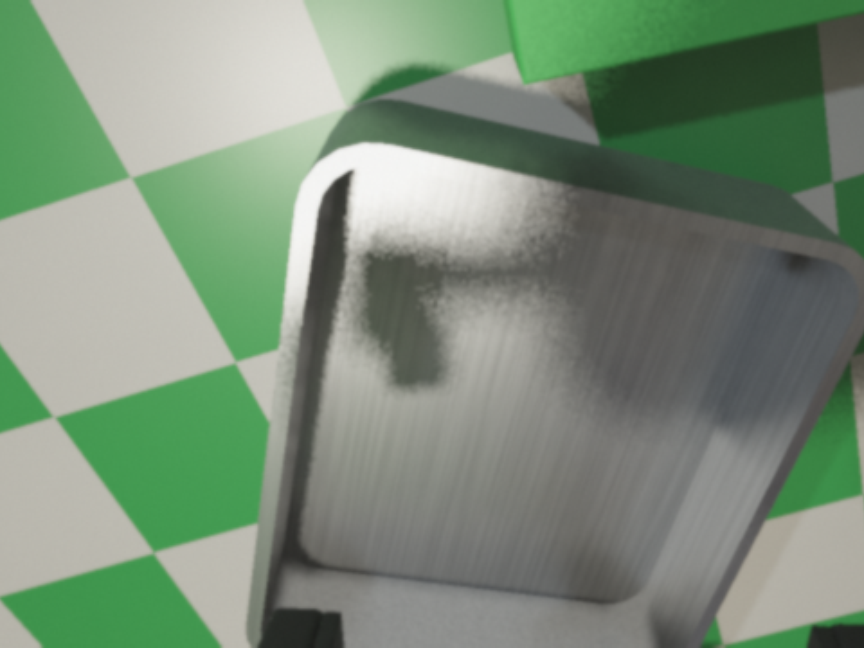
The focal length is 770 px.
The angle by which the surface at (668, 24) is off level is 0 deg.
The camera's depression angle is 61 deg.
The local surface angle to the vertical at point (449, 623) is 0 deg.
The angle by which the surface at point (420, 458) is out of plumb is 90 deg.
